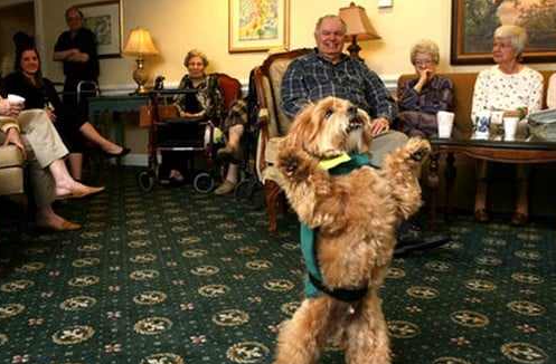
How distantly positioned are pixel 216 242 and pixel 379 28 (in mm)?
2614

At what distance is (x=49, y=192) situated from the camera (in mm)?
3017

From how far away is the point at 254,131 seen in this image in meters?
4.18

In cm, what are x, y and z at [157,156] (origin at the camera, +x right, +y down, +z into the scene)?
(-108, -22, 463)

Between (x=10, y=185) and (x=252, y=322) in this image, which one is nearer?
(x=252, y=322)

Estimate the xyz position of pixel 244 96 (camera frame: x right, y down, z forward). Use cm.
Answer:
(-34, -87, 531)

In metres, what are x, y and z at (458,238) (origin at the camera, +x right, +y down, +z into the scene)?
(1.02, 0.32, 2.97)

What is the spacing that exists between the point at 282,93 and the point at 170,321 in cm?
174

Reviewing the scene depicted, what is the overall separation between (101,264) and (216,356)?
3.70ft

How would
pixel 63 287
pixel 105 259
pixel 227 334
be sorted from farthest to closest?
1. pixel 105 259
2. pixel 63 287
3. pixel 227 334

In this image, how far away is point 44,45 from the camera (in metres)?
6.93

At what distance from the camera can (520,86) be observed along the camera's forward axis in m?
3.45

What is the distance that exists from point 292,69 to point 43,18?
5.09 meters

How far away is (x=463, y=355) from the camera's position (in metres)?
1.58

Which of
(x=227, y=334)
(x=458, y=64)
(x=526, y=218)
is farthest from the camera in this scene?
(x=458, y=64)

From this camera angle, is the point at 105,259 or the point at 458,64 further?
the point at 458,64

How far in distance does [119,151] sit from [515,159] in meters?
2.90

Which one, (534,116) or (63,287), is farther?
(534,116)

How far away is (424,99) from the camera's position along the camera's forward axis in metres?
3.73

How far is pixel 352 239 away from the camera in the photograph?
1207mm

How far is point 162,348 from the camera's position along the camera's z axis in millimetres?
1606

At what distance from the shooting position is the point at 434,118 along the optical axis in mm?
3563

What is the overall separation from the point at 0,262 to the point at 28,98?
1.64 meters
